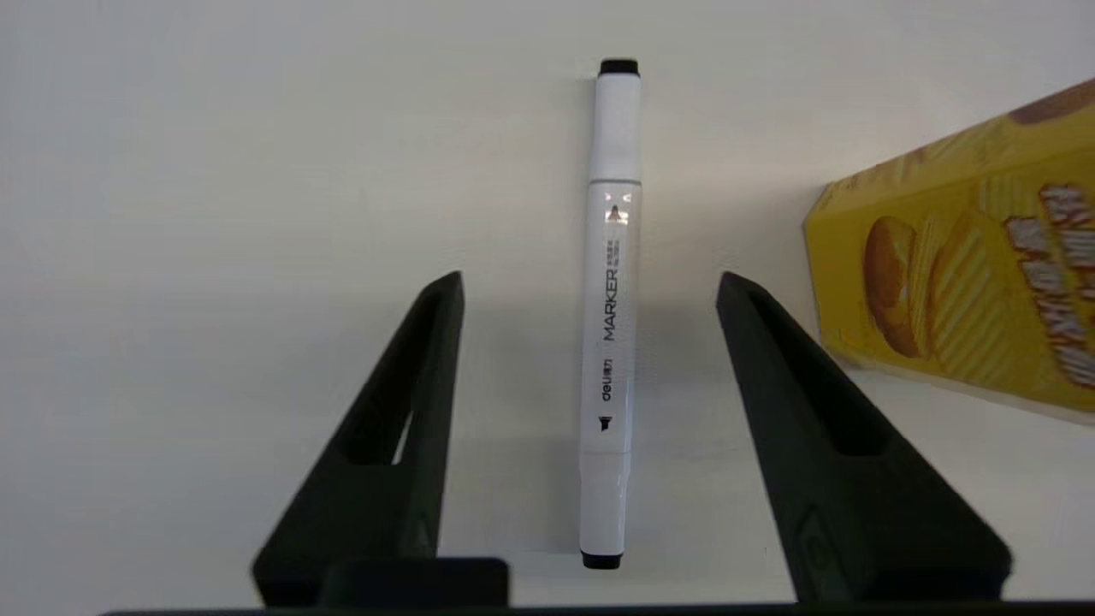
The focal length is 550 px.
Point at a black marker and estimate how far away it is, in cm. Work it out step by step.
Location: (608, 316)
Endpoints: (600, 569), (619, 58)
Span in the image = sqrt((619 - 600)^2 + (569 - 58)^2) = 511 px
Actual span ≈ 16.3 cm
Depth = focal length * actual span / span in the image = 550 * 16.3 / 511 = 17.5 cm
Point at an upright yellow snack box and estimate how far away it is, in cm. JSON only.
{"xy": [967, 273], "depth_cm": 10.6}
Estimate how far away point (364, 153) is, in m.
0.18
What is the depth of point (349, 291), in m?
0.18
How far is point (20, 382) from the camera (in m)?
0.18
